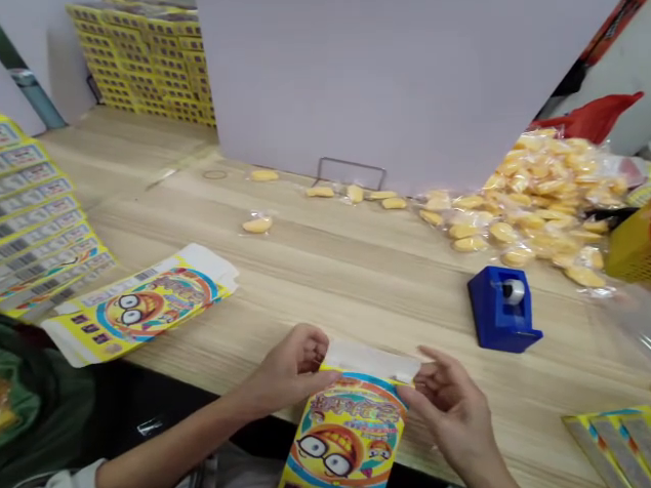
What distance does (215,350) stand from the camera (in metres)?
0.407

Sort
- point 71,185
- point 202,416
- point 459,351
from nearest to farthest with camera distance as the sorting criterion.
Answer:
point 202,416, point 71,185, point 459,351

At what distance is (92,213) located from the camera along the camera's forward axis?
0.599 metres

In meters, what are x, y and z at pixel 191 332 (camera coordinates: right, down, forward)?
(-0.182, 0.160, 0.428)

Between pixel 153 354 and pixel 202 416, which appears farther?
pixel 153 354

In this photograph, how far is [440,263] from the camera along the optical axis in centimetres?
57.1

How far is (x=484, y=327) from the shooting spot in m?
0.450

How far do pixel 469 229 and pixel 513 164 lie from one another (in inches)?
9.87

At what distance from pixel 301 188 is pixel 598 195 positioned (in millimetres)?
667

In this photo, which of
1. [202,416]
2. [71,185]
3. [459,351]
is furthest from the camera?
[459,351]

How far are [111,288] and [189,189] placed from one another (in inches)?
12.79

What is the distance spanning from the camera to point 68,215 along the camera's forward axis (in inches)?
16.08

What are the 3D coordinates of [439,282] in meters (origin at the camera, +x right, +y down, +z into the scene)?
(0.190, 0.085, 0.533)

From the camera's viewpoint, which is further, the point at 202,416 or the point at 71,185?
the point at 71,185

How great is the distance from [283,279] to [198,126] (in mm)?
727

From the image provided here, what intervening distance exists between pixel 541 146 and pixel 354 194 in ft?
1.493

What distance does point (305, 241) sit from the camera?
22.88 inches

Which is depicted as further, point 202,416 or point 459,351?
point 459,351

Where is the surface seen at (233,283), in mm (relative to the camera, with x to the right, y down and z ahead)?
(-141, 81, 488)

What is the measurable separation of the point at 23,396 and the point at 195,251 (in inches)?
19.37

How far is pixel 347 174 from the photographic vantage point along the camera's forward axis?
2.321ft

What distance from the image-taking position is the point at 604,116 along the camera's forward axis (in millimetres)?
1053

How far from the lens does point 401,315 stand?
1.552 feet
